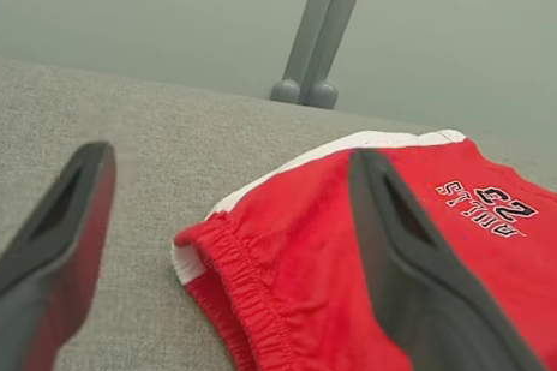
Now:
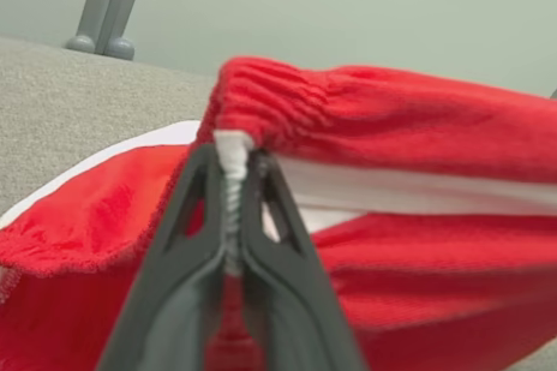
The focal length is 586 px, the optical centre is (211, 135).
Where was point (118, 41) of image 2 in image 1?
[322, 84]
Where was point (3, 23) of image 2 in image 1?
[213, 71]
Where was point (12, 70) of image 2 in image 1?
[243, 130]
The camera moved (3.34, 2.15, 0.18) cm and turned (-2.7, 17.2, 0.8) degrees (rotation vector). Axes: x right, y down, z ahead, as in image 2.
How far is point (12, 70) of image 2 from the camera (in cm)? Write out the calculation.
Match in image 1: (243, 130)
Lens distortion: small
Without the rotation = (243, 130) rotated by (2.7, -17.2, -0.8) degrees = (64, 102)
Parallax in x = 64 - 12 = 52 px
Pixels from centre = 64 - 211 = -147 px
Depth = (focal length * move right - pixels from centre * move ahead) / parallax = (586 * 3.34 - (-147) * 0.18) / 52 = (1957.24 - (-26.46)) / 52 = 1983.7 / 52 = 38.1 cm
